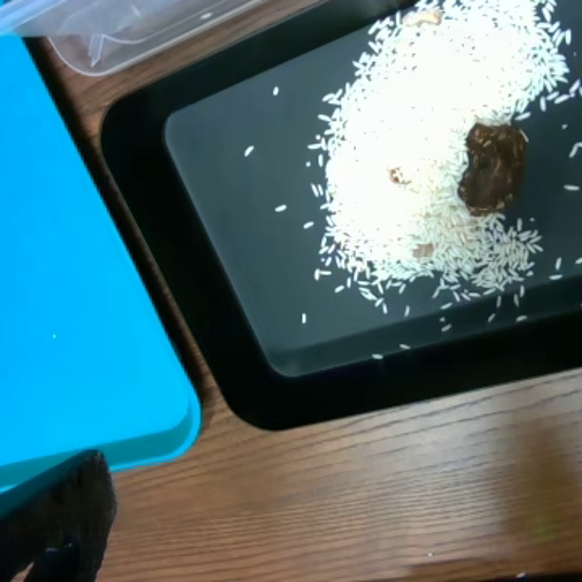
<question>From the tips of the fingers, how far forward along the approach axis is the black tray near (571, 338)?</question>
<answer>16.6 centimetres</answer>
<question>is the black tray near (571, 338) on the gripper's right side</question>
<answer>yes</answer>
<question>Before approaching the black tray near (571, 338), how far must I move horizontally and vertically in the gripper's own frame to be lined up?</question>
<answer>right 10.9 centimetres; down 6.6 centimetres</answer>
